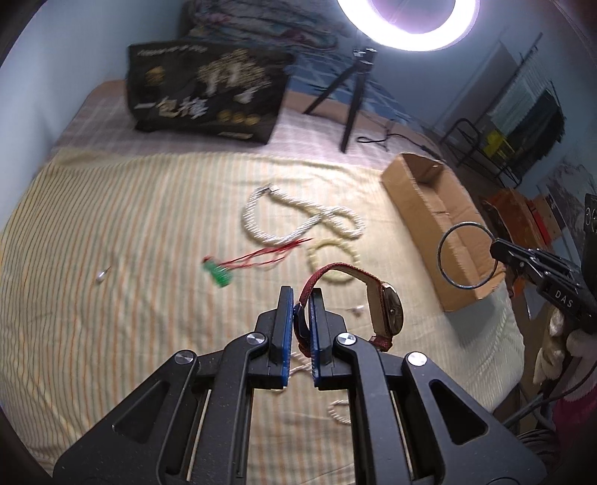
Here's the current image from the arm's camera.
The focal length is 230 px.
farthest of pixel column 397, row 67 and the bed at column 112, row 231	pixel column 397, row 67
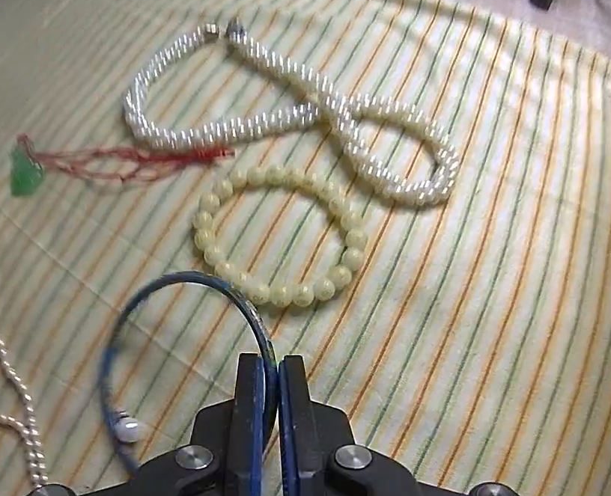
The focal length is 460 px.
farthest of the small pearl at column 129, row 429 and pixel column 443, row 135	pixel column 443, row 135
